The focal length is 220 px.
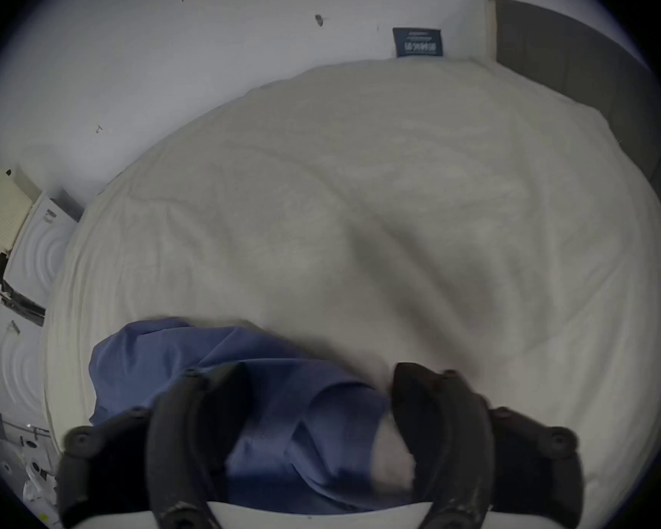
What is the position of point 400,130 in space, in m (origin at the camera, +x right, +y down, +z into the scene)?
(0.072, -0.136, 0.188)

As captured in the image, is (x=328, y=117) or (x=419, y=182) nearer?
(x=419, y=182)

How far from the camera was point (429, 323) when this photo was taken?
10.4 cm

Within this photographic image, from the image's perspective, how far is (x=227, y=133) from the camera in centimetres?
29.7

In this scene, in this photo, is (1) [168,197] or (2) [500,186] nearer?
(2) [500,186]

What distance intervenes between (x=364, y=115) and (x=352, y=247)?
7.29 inches

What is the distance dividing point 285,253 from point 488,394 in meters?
0.15

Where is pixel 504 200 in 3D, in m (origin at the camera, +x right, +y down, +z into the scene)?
(0.132, -0.048, 0.125)

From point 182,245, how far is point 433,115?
308 mm

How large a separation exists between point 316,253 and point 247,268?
0.05 metres

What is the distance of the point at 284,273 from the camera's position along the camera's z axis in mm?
140

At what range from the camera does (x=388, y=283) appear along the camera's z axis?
4.73 inches

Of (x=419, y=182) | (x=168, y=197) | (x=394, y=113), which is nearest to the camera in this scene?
(x=419, y=182)

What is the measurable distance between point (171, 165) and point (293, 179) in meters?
0.32

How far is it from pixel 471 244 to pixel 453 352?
6.7cm

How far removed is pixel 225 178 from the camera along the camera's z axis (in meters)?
0.22

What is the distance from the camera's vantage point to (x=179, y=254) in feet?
0.58

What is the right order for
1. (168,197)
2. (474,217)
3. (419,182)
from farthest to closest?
1. (168,197)
2. (419,182)
3. (474,217)

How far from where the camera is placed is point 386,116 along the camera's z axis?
0.21 metres

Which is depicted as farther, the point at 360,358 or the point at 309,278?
the point at 309,278

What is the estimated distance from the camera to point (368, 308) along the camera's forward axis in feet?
0.38

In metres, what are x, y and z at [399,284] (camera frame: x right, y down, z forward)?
(0.039, 0.011, 0.118)

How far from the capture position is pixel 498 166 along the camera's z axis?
14.1 cm
